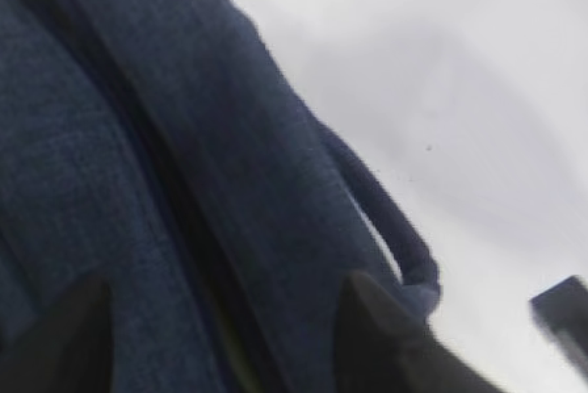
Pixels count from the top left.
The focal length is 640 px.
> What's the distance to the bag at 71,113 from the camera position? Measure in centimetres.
Roughly 16.3 cm.
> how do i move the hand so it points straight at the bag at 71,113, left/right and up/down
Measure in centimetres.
3.9 cm to the left and 2.5 cm up to line up with the bag at 71,113.
